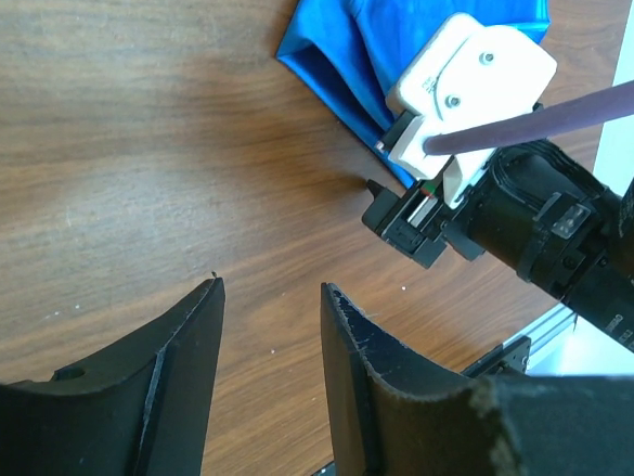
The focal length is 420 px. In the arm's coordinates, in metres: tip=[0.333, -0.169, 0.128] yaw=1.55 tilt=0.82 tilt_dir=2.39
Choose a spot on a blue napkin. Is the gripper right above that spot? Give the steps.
Blue napkin: at (370, 10)
Going straight down, the gripper lands at: (157, 216)
Error right in the picture ~ 0.134 m
Error up in the picture ~ 0.120 m
Picture right, in the arm's axes = (cos(yaw), sin(yaw)) = (cos(1.55), sin(1.55)) = (0.021, 1.000)
Picture up, in the arm's axes = (-sin(yaw), cos(yaw)) = (-1.000, 0.021)
Move = error right * picture right + error up * picture up = 0.134 * (0.021, 1.000) + 0.120 * (-1.000, 0.021) = (-0.117, 0.137) m
Goal = tip + move = (0.333, -0.169) + (-0.117, 0.137) = (0.216, -0.032) m
Distance to move = sqrt((-0.117)**2 + 0.137**2) = 0.180 m
Lined up (within 0.02 m)? 0.180 >= 0.02, so no
